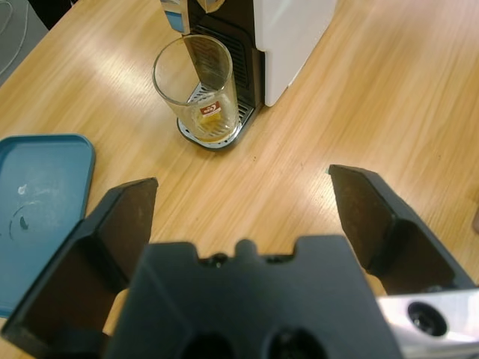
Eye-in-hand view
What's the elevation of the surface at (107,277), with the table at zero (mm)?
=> 187mm.
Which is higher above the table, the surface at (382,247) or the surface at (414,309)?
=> The surface at (414,309).
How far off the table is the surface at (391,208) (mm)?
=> 190mm.
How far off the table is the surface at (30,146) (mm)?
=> 0mm.
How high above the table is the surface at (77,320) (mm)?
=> 200mm.
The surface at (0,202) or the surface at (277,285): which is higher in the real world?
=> The surface at (277,285).
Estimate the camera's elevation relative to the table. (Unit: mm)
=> 268mm.
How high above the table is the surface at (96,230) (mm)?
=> 199mm.
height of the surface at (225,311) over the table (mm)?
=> 221mm.
